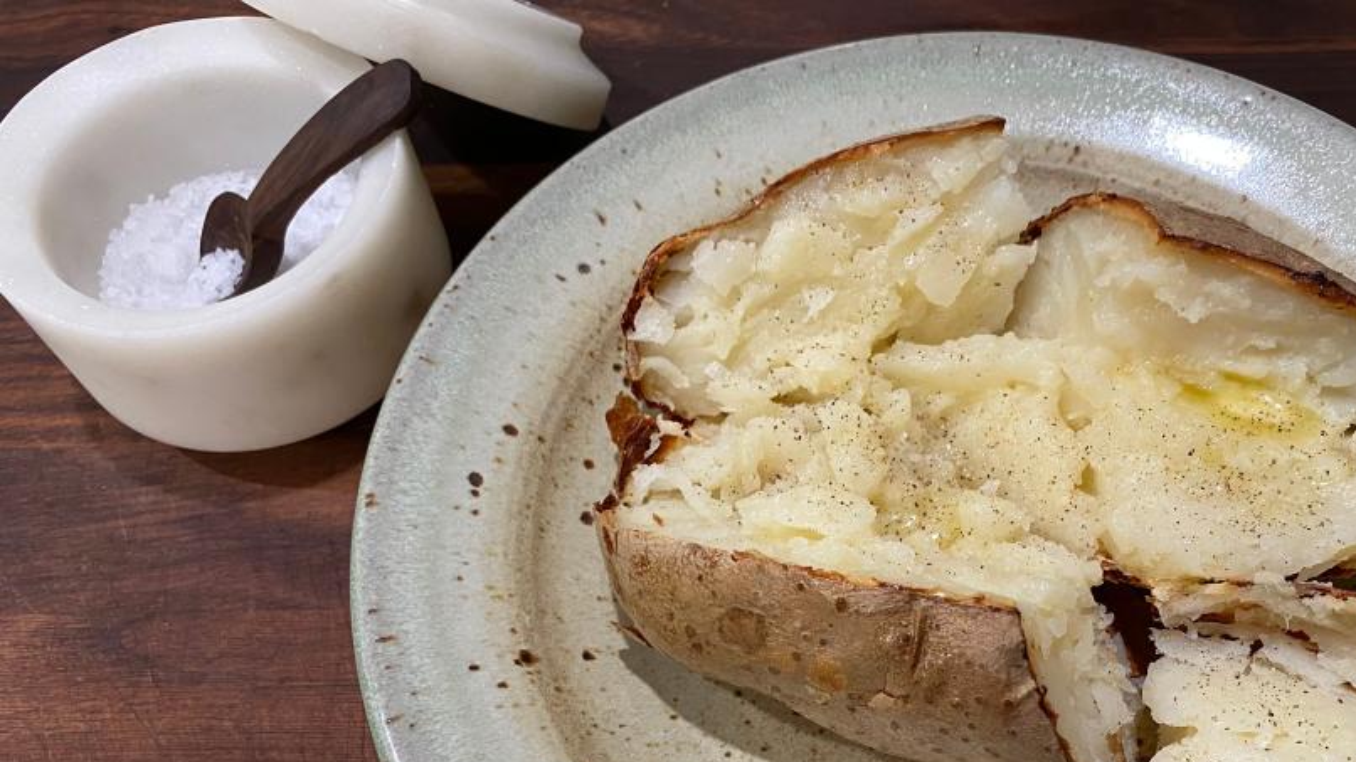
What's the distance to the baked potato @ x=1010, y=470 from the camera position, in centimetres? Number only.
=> 33.5
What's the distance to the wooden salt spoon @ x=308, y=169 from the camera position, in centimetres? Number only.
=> 37.9
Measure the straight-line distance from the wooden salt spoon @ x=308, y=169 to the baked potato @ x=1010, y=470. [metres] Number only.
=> 0.170
